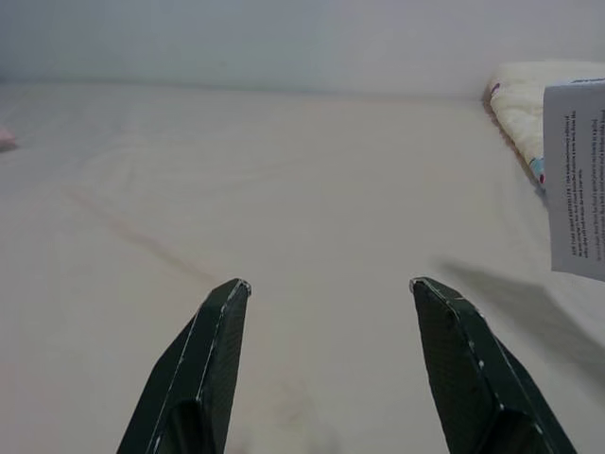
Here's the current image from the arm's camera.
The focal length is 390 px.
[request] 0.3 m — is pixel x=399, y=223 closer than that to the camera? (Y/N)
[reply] N
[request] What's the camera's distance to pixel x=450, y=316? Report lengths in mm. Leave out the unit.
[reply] 87
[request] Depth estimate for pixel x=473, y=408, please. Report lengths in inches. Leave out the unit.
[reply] 2.9
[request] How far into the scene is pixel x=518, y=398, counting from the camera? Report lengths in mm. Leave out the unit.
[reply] 66
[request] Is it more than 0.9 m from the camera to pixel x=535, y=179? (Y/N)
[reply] N
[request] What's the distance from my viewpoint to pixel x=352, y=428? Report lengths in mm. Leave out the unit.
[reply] 269
